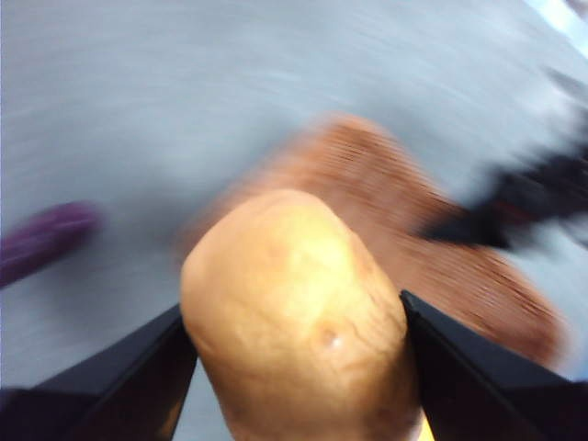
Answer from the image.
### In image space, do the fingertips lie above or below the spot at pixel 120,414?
In the image, the fingertips are above the spot at pixel 120,414.

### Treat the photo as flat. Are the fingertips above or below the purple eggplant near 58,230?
In the photo, the fingertips are below the purple eggplant near 58,230.

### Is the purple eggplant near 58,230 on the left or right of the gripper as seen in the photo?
Relative to the end effector, the purple eggplant near 58,230 falls on the left.

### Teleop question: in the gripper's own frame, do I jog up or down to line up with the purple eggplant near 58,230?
In gripper coordinates, pointing straight at the purple eggplant near 58,230 requires the gripper to move down.

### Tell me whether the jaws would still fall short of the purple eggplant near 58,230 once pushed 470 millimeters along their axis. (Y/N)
N.

